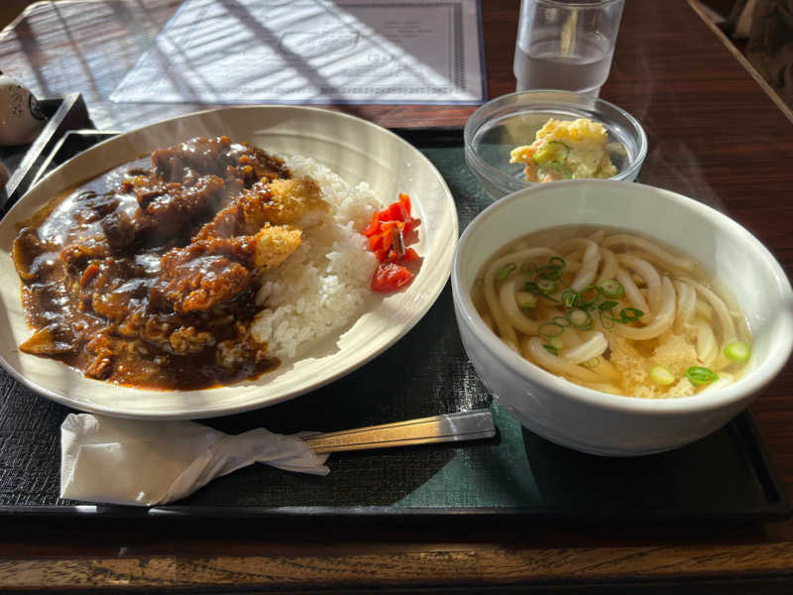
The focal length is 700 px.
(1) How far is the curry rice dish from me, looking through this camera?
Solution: I'd say 40.3 centimetres.
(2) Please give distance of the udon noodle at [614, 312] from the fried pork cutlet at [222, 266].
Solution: approx 21.5 centimetres
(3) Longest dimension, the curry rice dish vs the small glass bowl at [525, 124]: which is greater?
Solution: The curry rice dish is bigger.
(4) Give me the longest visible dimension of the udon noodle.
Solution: Probably 12.0 centimetres.
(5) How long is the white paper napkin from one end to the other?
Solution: 12.1 centimetres.
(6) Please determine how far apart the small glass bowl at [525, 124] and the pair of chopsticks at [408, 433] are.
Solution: About 24.9 centimetres.
